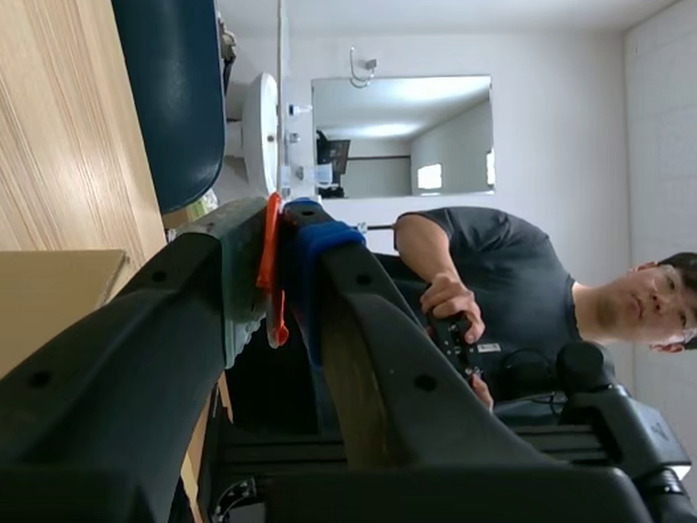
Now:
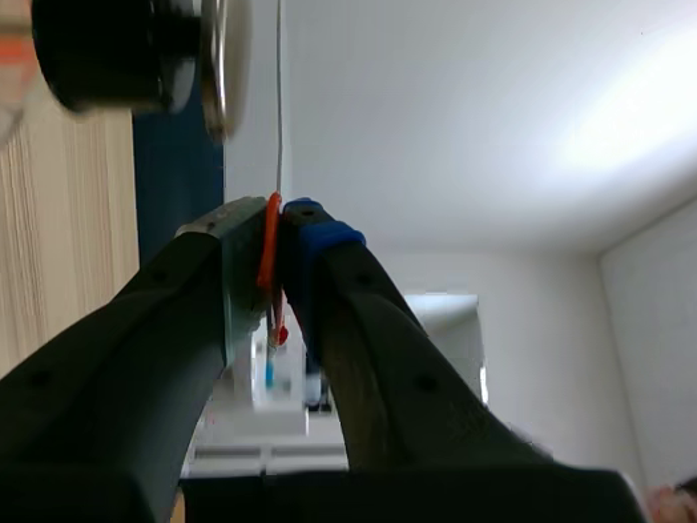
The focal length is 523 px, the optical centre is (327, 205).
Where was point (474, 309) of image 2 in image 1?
[486, 92]
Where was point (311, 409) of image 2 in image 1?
[324, 194]
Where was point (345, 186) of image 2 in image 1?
out of view
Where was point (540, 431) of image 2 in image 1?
[540, 208]
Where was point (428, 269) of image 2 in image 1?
[440, 52]
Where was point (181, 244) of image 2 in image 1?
on the gripper
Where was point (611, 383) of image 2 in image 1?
[614, 163]
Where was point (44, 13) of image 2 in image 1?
moved
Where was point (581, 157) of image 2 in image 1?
out of view
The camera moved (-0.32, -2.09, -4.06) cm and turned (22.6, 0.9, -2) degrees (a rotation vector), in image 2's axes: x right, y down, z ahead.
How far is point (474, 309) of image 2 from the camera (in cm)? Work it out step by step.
In image 1: (486, 92)
Lens distortion: small
With the camera's turn undone = (486, 92) rotated by (-22.6, -0.9, 2) degrees = (477, 307)
Parallax in x = 477 - 474 = 3 px, too small to triangulate
Estimated depth ~ 276.4 cm
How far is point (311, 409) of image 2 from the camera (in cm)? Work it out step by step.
In image 1: (324, 194)
Lens distortion: small
With the camera's turn undone = (324, 194) rotated by (-22.6, -0.9, 2) degrees = (312, 410)
Parallax in x = 312 - 311 = 1 px, too small to triangulate
Estimated depth ~ 255.6 cm
